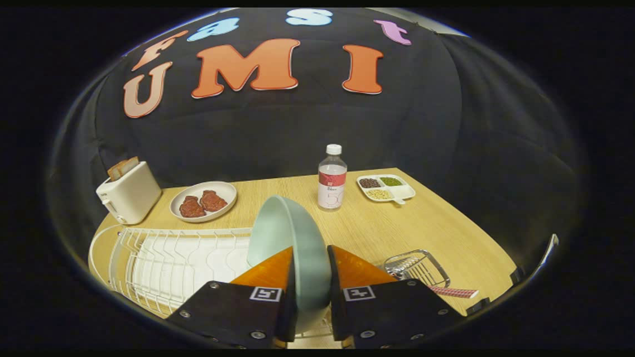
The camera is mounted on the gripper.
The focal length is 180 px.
(1) Which one is more in the foreground, point (351, 90) or the wooden table at (447, 228)? If it isn't there, say "absent".
Solution: Between the wooden table at (447, 228) and point (351, 90), the nearer to the camera turns out to be the wooden table at (447, 228).
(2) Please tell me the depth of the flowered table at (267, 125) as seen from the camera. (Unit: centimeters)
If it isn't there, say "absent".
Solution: absent
(3) Check whether the distance from the camera to point (318, 115) is below 100cm.
Solution: Yes.
(4) What distance separates point (223, 83) from point (357, 250), in centimeters?
Solution: As the crow flies, point (223, 83) to point (357, 250) is 61.0cm.
